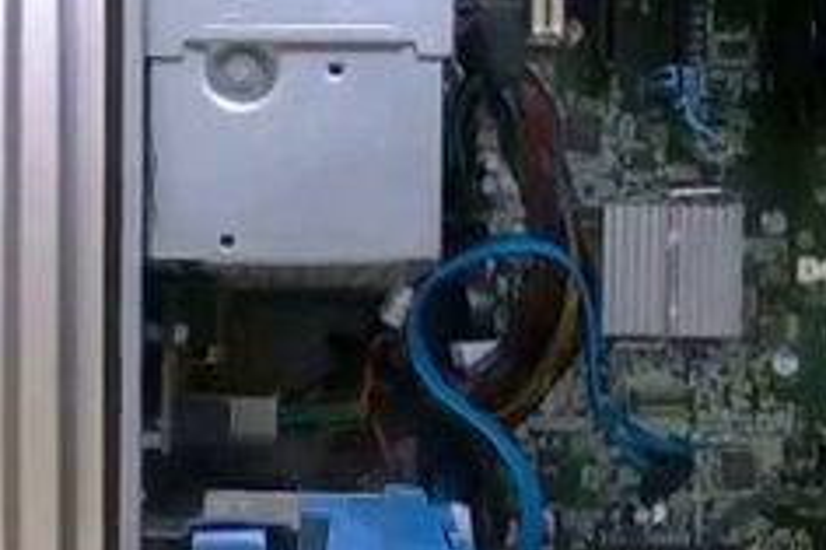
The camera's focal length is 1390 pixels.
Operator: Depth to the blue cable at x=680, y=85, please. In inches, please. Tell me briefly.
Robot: Approximately 16.7 inches.
